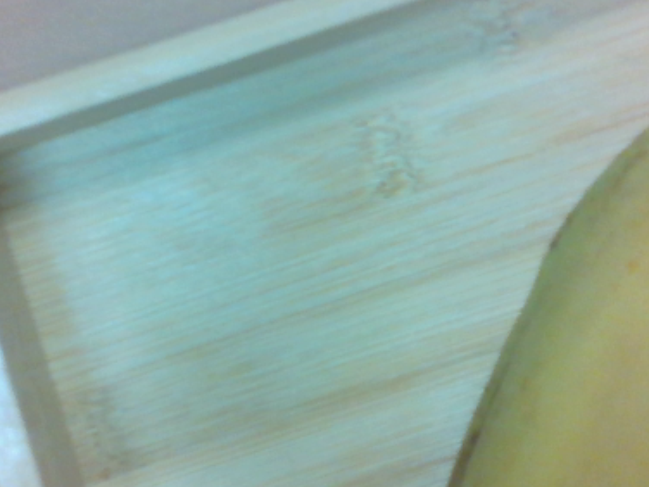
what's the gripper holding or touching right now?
No gripper is visible in the frame, and nothing can be seen being held.
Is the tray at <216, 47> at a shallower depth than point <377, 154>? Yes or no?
Yes.
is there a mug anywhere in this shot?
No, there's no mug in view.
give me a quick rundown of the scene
A light wooden tray with raised edges fills most of the view, with bamboo-like grain on its base. A smooth, curved yellow-green object that looks like a banana comes in from the right side. The image is a bit blurry.
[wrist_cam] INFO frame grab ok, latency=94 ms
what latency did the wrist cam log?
94 ms
